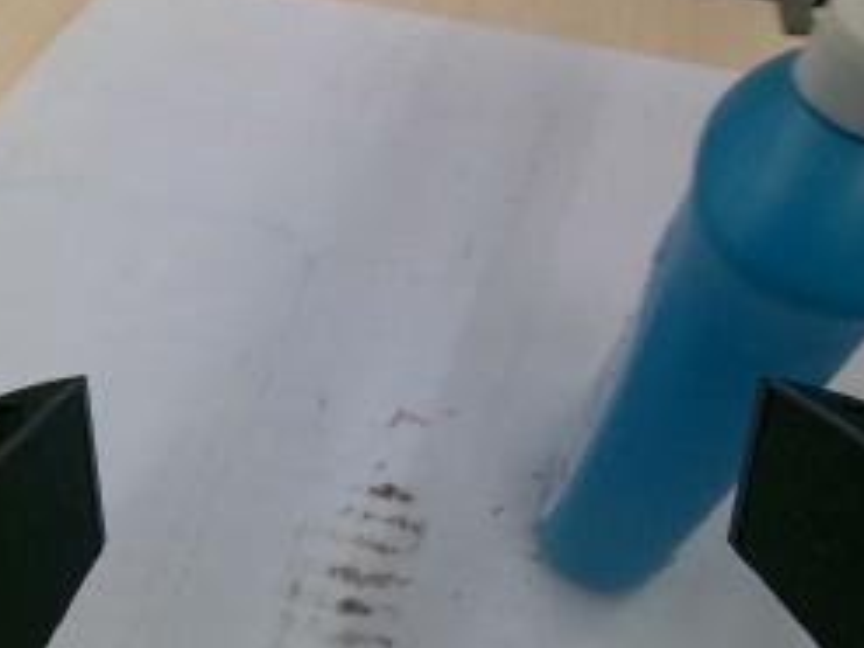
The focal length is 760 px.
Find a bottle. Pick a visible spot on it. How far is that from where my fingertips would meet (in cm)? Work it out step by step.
Where the fingertips would meet: pixel (414, 450), depth ≈ 11.4 cm
Bottle: pixel (830, 208), depth ≈ 13.2 cm
Forward = object depth − fingertip depth = 13.2 − 11.4 = 1.8 cm
Right of the fingertips ≈ 7.5 cm
Down from the fingertips ≈ -4.1 cm
Straight-line distance = √(forward² + right² + down²) = √(1.8² + 7.5² + (-4.1)²) = 8.7 cm
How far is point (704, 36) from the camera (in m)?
0.45
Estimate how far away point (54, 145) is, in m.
0.39
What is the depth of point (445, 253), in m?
0.35
